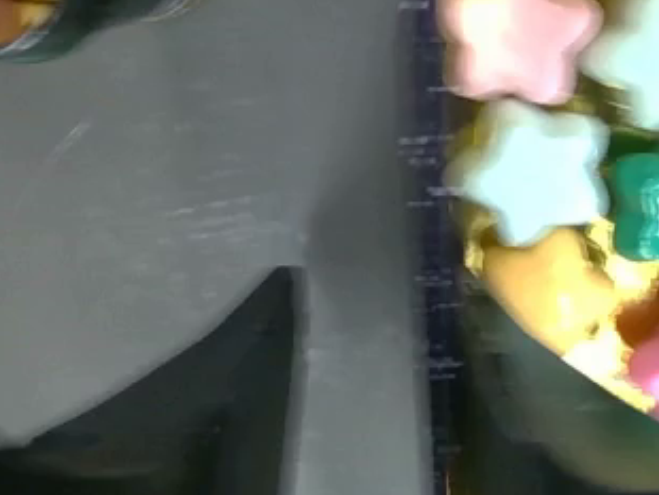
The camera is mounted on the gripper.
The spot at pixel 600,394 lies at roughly 8.9 cm from the camera.
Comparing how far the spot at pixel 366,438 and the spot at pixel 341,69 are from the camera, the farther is the spot at pixel 366,438.
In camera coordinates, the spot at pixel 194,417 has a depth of 8.4 cm.
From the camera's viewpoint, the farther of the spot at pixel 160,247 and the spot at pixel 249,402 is the spot at pixel 160,247.
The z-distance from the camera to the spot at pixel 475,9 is 11.1 cm.
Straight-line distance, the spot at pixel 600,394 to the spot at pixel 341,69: 8.0 cm.
